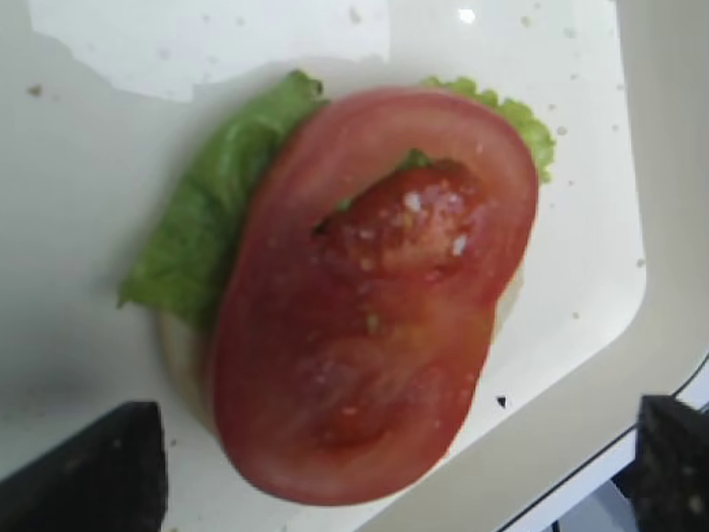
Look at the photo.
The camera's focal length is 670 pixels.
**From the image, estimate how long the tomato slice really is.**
Along its longest axis, the tomato slice measures 9.0 cm.

